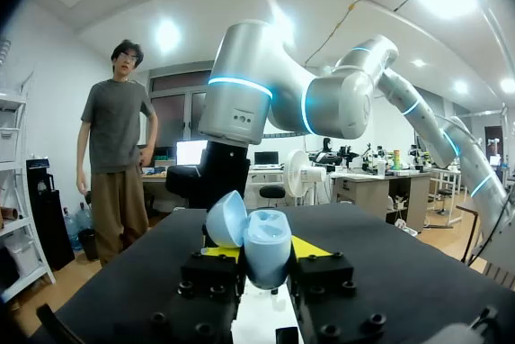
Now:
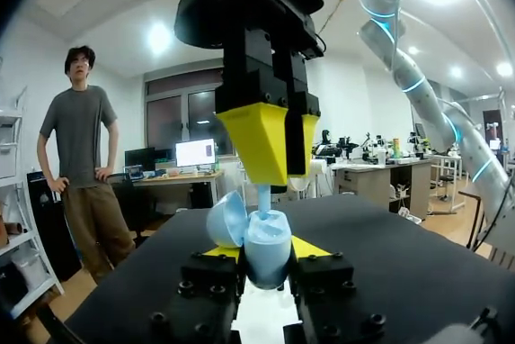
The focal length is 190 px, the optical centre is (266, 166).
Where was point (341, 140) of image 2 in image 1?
[342, 148]
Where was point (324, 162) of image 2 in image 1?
[323, 170]
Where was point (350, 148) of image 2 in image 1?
[351, 157]
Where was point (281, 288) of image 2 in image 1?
[275, 291]
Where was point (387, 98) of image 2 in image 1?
[389, 110]
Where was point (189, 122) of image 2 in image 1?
[191, 122]
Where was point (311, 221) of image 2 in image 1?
[310, 225]
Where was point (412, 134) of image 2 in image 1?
[412, 147]
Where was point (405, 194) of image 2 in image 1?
[403, 206]
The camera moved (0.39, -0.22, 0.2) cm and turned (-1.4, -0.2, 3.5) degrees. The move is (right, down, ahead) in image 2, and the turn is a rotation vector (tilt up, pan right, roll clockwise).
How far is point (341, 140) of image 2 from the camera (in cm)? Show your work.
Match in image 1: (342, 148)
Lens distortion: too large to triangulate
Estimated depth ≈ 178.3 cm
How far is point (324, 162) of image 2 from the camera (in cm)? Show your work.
Match in image 1: (323, 170)
Lens distortion: small
Without the rotation = (323, 170) rotated by (1.4, 0.2, -3.5) degrees = (324, 162)
Parallax in x = 324 - 324 = 0 px, too small to triangulate
Estimated depth ≈ 118.4 cm
